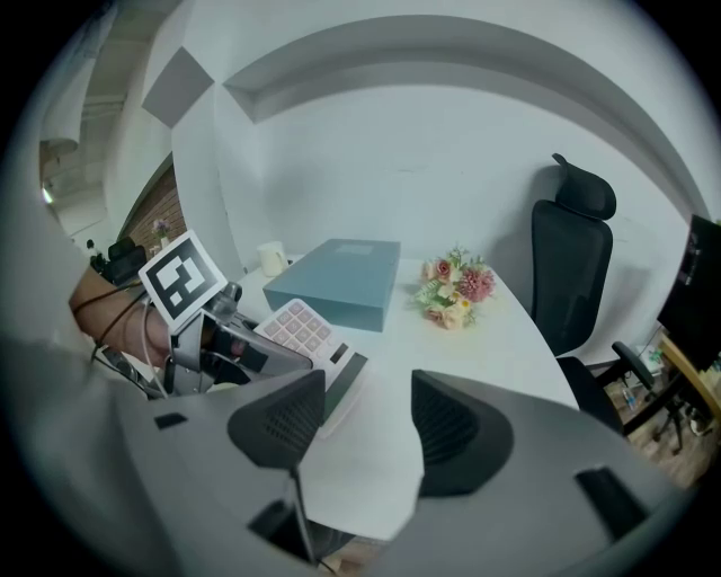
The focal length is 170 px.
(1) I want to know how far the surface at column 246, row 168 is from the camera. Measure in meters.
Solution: 0.497 m
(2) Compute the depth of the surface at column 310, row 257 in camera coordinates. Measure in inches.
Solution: 17.1 in
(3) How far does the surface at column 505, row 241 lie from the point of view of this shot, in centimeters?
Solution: 49.4 cm
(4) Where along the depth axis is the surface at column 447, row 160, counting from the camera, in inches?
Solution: 16.8 in
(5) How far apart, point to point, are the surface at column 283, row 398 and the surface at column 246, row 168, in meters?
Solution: 0.787 m
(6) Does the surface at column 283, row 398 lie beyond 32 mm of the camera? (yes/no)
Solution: yes
